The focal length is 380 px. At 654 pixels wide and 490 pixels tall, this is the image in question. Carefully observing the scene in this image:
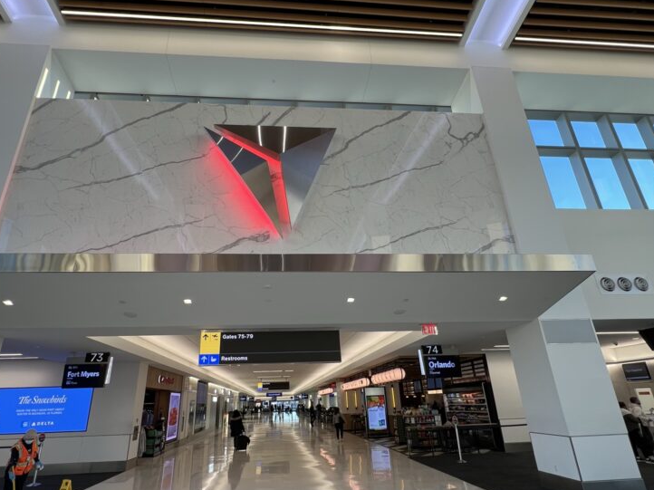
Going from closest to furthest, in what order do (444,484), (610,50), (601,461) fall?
(601,461) < (444,484) < (610,50)

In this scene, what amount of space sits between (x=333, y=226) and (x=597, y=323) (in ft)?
20.2

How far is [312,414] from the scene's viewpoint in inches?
1188

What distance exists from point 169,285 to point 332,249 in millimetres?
2822

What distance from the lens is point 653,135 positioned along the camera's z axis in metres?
11.7

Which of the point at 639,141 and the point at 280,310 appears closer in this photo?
the point at 280,310

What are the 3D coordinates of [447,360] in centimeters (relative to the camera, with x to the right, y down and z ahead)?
(322, 314, 1044)

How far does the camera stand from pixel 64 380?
879 centimetres

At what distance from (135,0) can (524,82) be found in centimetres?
979

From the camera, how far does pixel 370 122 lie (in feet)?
26.5

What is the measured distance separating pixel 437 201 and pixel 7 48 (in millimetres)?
9780

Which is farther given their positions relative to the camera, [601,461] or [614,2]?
[614,2]

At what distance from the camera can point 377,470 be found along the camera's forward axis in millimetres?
9917

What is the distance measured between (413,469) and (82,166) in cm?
1045

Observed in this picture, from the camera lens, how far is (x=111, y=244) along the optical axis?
20.8 feet

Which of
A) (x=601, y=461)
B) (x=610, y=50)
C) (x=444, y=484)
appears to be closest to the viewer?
(x=601, y=461)

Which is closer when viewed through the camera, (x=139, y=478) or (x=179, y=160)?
(x=179, y=160)

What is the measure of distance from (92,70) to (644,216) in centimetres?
1341

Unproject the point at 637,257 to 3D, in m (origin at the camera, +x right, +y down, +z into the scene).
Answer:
(6.72, 0.29, 8.71)

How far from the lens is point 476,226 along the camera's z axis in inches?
300

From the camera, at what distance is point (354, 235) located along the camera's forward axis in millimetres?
7044

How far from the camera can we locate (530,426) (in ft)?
26.1

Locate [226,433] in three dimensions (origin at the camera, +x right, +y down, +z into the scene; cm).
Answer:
(-611, 1127, 2224)
